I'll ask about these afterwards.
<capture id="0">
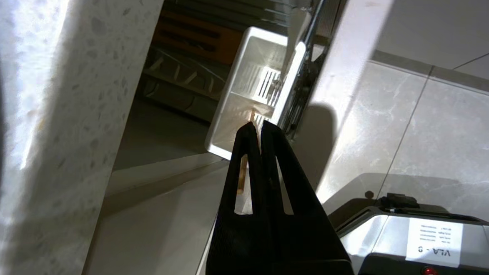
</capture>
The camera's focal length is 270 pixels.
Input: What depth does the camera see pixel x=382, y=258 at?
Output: The range from the camera to pixel x=382, y=258 is 55.6 centimetres.
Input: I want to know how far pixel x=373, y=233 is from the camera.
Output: Pixel x=373, y=233 appears at a camera distance of 55.9 centimetres.
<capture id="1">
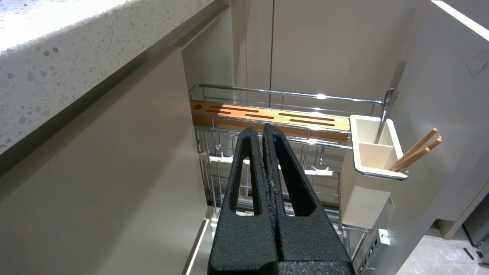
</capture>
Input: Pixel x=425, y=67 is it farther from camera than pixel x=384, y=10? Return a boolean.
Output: False
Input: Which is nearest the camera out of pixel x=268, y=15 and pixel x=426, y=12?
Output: Comparing how far pixel x=268, y=15 and pixel x=426, y=12 are from the camera, the nearer is pixel x=426, y=12.
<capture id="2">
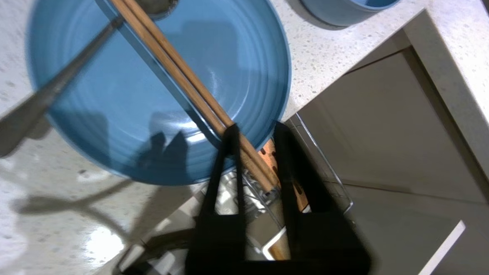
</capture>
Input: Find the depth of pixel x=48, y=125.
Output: From the lens, pixel x=48, y=125 is about 21.4 centimetres away.
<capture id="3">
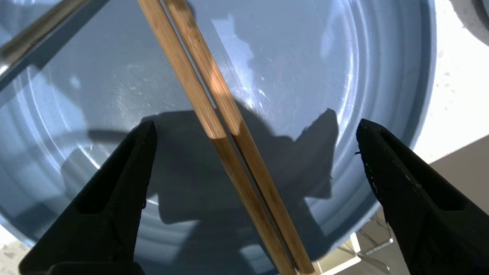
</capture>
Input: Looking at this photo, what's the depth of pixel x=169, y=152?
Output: The camera is separated from pixel x=169, y=152 by 14.7 centimetres.
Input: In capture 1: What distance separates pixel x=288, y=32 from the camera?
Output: From the lens, pixel x=288, y=32 is about 68.8 centimetres away.
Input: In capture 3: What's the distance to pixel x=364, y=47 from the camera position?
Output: Seen from the camera, pixel x=364, y=47 lies at a depth of 15.5 centimetres.
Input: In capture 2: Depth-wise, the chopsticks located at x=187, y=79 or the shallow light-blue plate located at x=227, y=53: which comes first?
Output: Of the chopsticks located at x=187, y=79 and the shallow light-blue plate located at x=227, y=53, the camera is closer to the chopsticks.
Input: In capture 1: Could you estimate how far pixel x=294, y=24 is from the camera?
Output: Pixel x=294, y=24 sits 67.3 centimetres from the camera.
